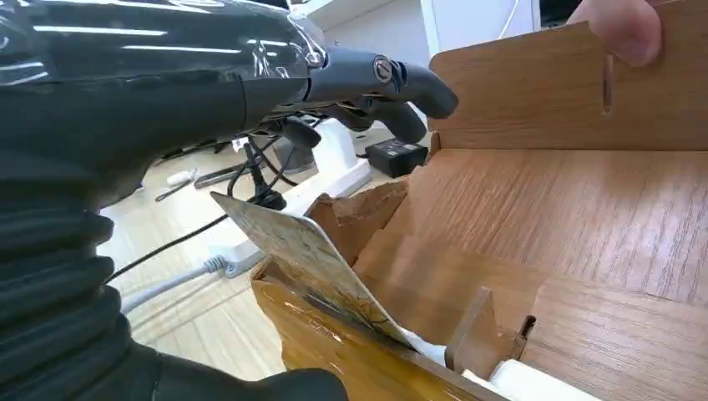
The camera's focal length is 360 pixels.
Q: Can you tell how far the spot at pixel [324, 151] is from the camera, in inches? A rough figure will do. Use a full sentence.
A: Along the camera's viewing axis, the spot at pixel [324, 151] is 17 inches out.
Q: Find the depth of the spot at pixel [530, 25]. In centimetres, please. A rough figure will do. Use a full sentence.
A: From the lens, the spot at pixel [530, 25] is about 47 centimetres away.
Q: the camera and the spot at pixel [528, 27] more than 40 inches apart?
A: no
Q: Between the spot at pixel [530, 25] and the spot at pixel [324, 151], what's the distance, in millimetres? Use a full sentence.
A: The spot at pixel [324, 151] lies at a distance from the spot at pixel [530, 25] of about 321 millimetres.
